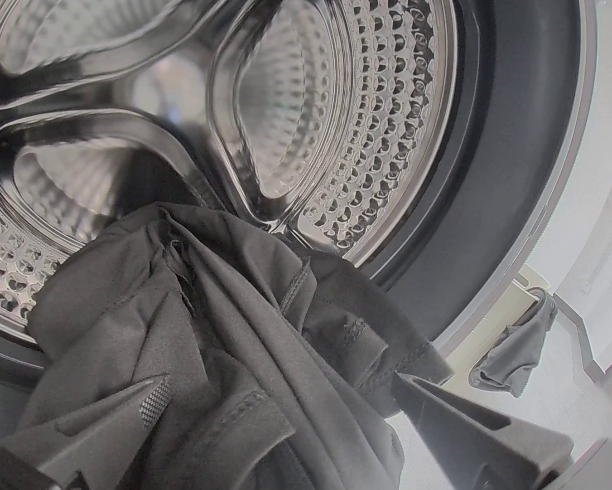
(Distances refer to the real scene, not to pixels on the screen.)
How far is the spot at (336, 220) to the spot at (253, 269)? Around 22.1 cm
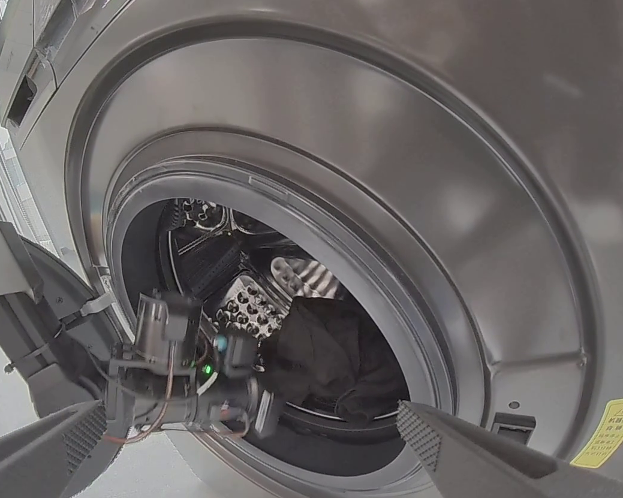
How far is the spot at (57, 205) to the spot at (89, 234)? Around 6.0 cm
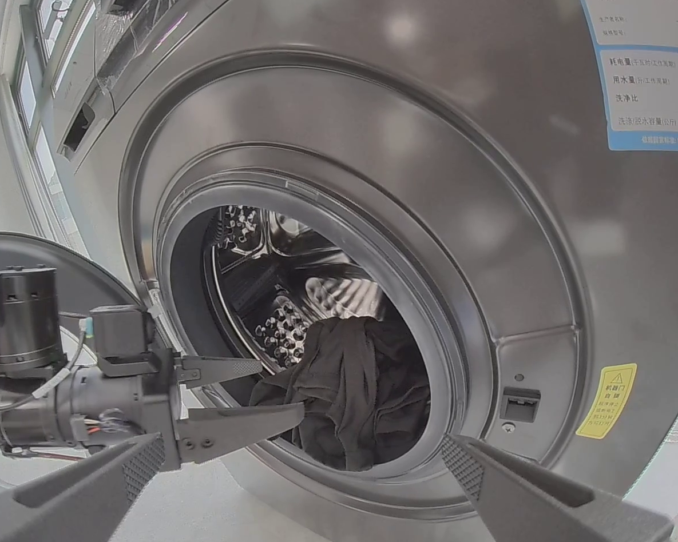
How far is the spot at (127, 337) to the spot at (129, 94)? Around 18.8 cm
